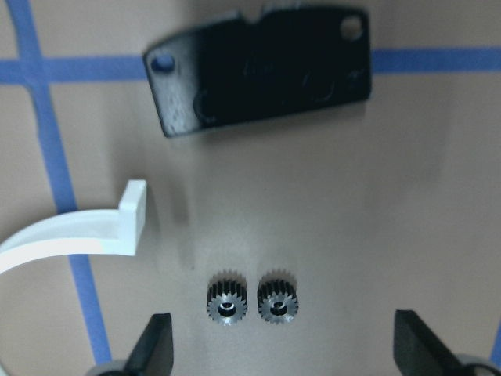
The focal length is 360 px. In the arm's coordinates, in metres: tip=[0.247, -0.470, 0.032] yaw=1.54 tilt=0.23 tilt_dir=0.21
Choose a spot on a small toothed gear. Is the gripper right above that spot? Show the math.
Small toothed gear: at (277, 299)
Where the gripper would land: (272, 274)
Gap right in the picture ≈ 0.002 m
Gap up in the picture ≈ -0.010 m
Picture right, in the arm's axes = (cos(yaw), sin(yaw)) = (cos(1.54), sin(1.54)) = (0.031, 1.000)
Picture up, in the arm's axes = (-sin(yaw), cos(yaw)) = (-1.000, 0.031)
Move = gap right × picture right + gap up × picture up = 0.002 × (0.031, 1.000) + (-0.010) × (-1.000, 0.031) = (0.010, 0.002) m
Target = tip + move = (0.247, -0.470) + (0.010, 0.002) = (0.257, -0.468) m
Length of the move = √(0.010² + 0.002²) = 0.010 m
Lined up (within 0.02 m)? 0.010 < 0.02, so yes
